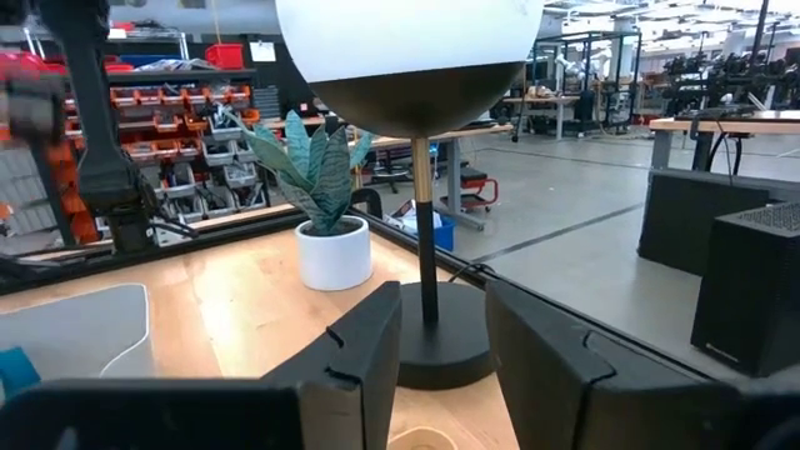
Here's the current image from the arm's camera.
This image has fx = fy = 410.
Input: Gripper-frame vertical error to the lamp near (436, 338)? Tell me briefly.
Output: It's 166 mm down in the gripper's frame.
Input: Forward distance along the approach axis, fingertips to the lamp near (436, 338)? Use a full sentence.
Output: To be level with the lamp near (436, 338), the gripper must still advance 210 mm.
